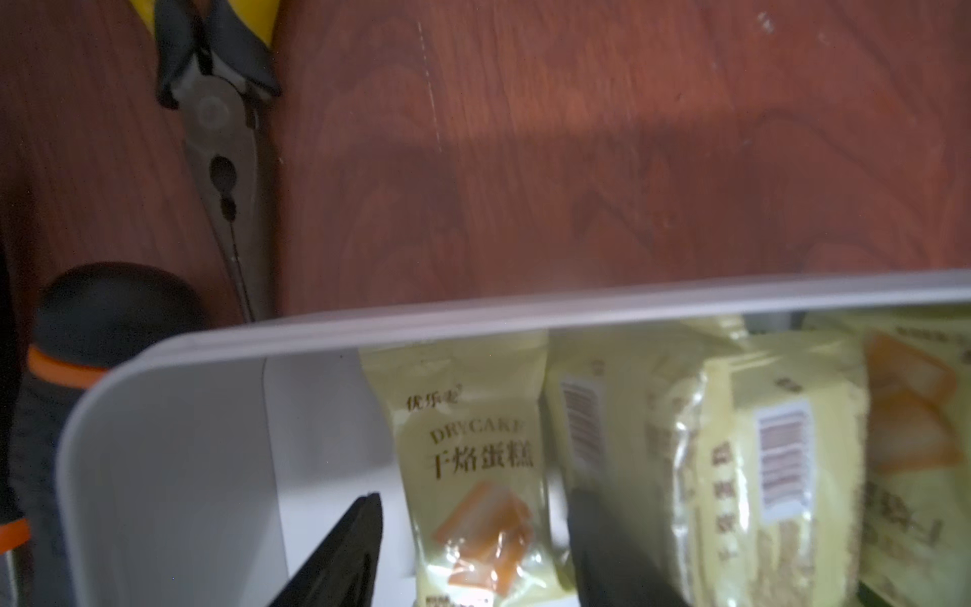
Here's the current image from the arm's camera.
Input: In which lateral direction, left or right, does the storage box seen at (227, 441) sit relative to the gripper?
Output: Left.
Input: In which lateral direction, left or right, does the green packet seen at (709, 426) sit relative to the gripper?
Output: Right.
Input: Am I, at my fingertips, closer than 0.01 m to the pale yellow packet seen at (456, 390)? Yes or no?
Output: No.
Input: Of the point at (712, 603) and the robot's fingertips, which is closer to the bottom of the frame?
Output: The point at (712, 603).
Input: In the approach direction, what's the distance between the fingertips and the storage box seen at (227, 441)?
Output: Around 0.8 cm.
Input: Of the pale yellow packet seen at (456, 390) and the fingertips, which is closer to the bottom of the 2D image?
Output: The fingertips.
